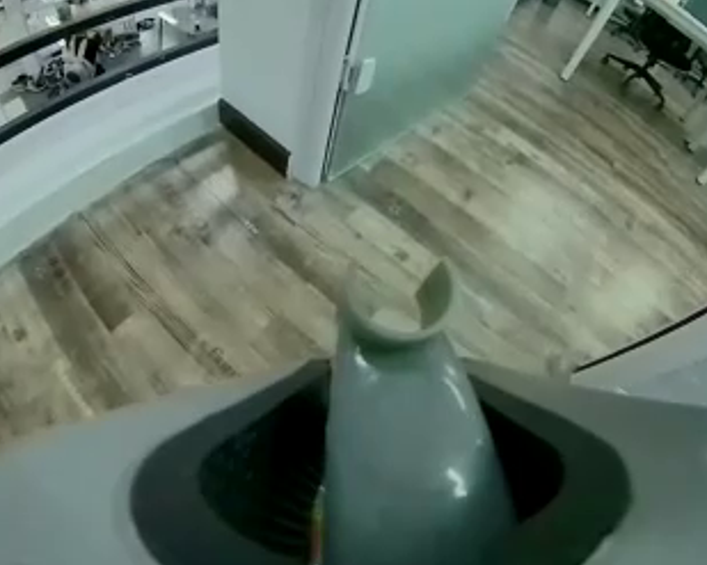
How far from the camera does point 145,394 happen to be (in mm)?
692

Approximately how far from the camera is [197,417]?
0.08 m

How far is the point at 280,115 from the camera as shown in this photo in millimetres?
833

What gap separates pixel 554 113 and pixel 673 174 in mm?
968

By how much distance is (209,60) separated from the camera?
102.8 centimetres

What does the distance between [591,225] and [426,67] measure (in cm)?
91.2

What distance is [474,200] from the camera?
1126 millimetres

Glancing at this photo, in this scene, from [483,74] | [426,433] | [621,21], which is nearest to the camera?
[426,433]

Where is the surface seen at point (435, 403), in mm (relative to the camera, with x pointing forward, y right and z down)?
(88, 20, 31)

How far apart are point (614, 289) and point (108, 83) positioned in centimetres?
175.2

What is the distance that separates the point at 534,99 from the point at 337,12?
5.062 feet

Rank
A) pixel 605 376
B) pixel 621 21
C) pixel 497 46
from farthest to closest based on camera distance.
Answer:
pixel 621 21 → pixel 497 46 → pixel 605 376

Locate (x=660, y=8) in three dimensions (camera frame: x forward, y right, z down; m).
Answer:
(1.177, 1.848, -1.495)

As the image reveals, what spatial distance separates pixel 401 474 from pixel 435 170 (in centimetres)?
118.8

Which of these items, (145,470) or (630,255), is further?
(630,255)

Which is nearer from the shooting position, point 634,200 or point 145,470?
point 145,470

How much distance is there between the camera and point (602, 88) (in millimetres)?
1946

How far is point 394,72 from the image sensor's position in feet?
2.65

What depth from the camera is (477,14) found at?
2.848 ft

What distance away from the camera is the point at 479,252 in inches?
40.64

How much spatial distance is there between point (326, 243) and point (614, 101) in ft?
8.04

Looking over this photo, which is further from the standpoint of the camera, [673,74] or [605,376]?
[673,74]

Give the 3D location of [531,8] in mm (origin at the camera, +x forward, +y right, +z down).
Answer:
(2583, 1888, -2757)
